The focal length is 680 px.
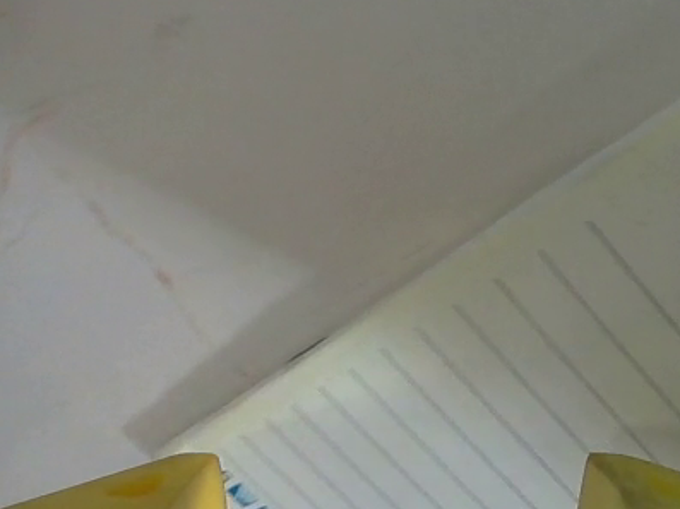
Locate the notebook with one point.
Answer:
(620, 386)

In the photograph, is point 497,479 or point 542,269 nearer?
point 542,269

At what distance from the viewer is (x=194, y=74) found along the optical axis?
10.0 centimetres

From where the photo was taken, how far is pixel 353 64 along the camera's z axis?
90mm

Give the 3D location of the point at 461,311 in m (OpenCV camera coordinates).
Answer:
(0.019, 0.009, 0.102)

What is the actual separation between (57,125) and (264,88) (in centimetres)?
4.0

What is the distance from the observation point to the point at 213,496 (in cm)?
9.2

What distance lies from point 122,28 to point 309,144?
0.03 m

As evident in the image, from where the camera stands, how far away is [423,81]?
87 mm

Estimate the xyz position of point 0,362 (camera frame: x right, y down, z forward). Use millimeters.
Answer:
(-75, 24, 155)

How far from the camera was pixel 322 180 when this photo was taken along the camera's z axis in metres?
0.10

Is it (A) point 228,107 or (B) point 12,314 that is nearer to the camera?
(A) point 228,107

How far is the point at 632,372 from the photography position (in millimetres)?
95

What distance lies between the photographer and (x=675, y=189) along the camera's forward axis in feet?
0.27

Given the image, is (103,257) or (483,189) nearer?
(483,189)

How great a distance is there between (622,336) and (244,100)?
0.211ft

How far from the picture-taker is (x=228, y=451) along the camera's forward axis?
13.9 centimetres

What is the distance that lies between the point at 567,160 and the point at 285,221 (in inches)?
1.75
